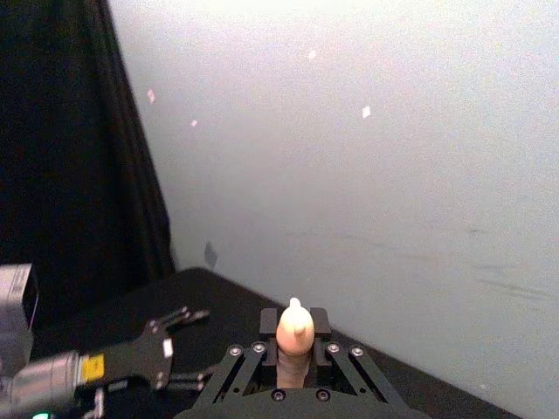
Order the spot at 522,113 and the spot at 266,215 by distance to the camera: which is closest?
The spot at 522,113.
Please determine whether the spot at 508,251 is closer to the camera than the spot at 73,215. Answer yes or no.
Yes.
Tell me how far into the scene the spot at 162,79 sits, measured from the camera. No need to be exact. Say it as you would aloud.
Seven hundred eighty-one millimetres.
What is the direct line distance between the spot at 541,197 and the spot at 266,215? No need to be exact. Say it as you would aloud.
Four hundred twenty-one millimetres.
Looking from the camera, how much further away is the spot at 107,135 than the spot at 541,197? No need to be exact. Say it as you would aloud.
Five hundred eighty-one millimetres.
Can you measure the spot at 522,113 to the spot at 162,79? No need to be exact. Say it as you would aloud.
Seven hundred eight millimetres.
